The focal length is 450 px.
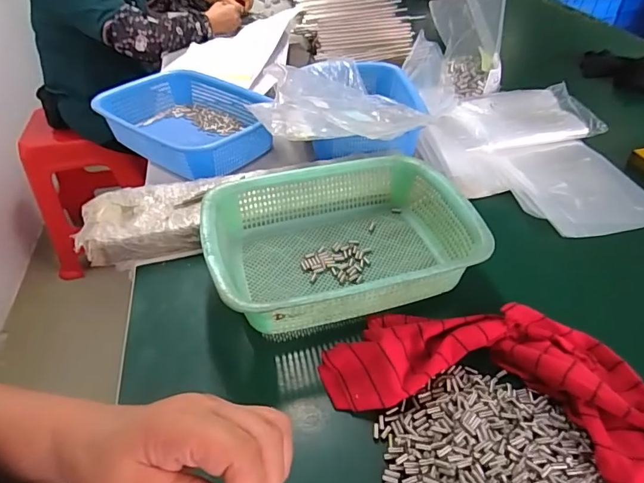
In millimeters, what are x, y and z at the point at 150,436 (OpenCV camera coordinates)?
(-89, 101, 237)

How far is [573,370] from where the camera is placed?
0.39 metres

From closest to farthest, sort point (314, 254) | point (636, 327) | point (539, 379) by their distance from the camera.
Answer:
point (539, 379), point (314, 254), point (636, 327)

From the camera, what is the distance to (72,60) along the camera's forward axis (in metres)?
1.14

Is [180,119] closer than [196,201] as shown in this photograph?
No

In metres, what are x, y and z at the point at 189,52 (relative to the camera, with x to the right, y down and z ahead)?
(-0.321, -0.460, 1.106)

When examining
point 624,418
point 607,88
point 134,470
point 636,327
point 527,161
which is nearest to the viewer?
point 134,470

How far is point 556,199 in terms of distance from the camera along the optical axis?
25.54 inches

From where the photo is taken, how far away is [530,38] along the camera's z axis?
134.8 cm

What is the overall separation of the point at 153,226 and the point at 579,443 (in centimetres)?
50.3

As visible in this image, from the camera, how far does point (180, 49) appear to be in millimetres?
1103

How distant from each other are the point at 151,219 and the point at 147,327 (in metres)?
0.15

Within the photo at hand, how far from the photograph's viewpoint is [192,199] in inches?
23.55

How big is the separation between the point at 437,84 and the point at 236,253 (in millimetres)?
568

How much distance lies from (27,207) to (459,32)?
1.59m

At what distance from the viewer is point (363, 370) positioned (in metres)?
0.42

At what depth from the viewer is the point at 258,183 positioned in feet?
1.85

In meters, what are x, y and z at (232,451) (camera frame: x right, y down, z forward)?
(-0.045, 0.105, 0.228)

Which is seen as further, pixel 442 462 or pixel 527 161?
pixel 527 161

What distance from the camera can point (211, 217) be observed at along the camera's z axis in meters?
0.50

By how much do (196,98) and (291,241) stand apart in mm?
417

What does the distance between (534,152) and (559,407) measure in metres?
0.48

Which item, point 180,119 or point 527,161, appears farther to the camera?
point 180,119
